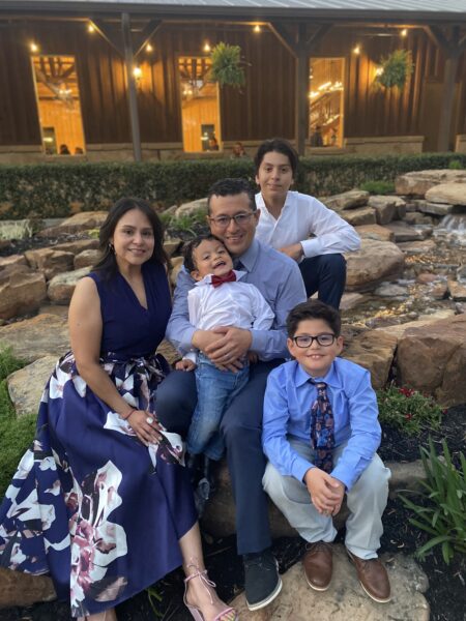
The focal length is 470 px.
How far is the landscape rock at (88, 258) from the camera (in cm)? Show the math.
Endpoints: (73, 261), (99, 256)
Physical size ≈ 33.3 cm
Size in the image = √((99 - 73)² + (261 - 256)²) = 26 px
Depth = focal length × physical size / size in the image = 470 × 33.3 / 26 = 602.0 cm
